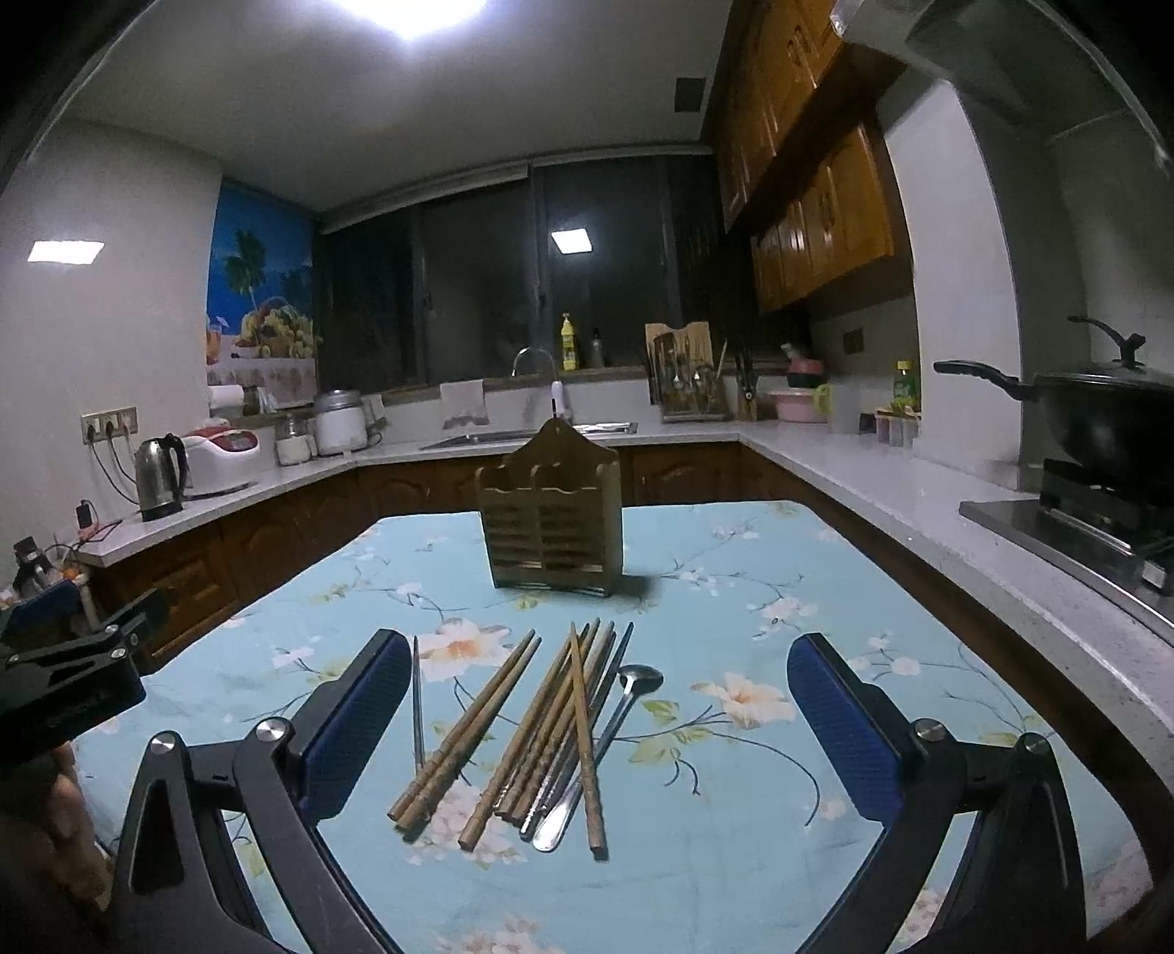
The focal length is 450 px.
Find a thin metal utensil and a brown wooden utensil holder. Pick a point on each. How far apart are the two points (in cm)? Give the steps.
Thin metal utensil: pixel (417, 710), depth ≈ 29.4 cm
Brown wooden utensil holder: pixel (552, 514), depth ≈ 47.4 cm
Gap across the image ≈ 16.8 cm
Depth gap = 47.4 - 29.4 = 18.0 cm
Distance = √(gap across the image² + depth gap²) = √(16.8² + 18.0²) = 24.6 cm
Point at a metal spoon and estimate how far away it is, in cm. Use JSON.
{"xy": [637, 680], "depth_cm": 32.4}
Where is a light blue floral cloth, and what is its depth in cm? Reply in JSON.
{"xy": [735, 833], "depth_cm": 17.8}
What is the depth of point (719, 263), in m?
1.930
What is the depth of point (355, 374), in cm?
224.0
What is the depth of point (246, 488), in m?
1.164
